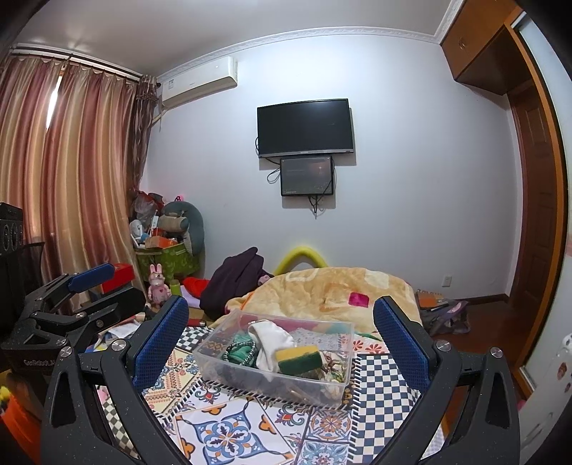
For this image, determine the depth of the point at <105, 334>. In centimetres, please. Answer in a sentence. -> The point at <105, 334> sits 69.3 centimetres from the camera.
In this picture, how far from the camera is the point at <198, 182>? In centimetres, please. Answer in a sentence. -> The depth of the point at <198, 182> is 191.1 centimetres.
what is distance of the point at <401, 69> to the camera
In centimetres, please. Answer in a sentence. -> The estimated depth of the point at <401, 69> from the camera is 124.4 centimetres.
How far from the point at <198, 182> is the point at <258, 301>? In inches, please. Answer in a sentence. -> The straight-line distance between the point at <258, 301> and the point at <198, 182> is 56.2 inches.
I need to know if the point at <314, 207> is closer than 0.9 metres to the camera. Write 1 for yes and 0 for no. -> 0
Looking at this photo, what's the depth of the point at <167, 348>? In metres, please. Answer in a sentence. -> Measured from the camera, the point at <167, 348> is 0.085 metres away.
